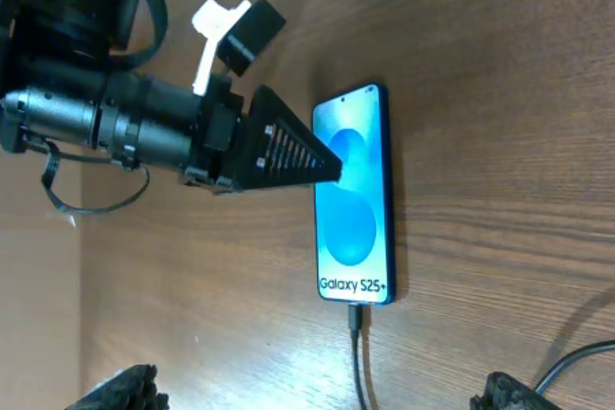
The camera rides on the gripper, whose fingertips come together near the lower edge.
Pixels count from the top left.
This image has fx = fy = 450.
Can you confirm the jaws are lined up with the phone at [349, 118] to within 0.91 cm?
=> No.
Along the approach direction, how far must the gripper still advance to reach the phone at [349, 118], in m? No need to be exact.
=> 0.27 m.
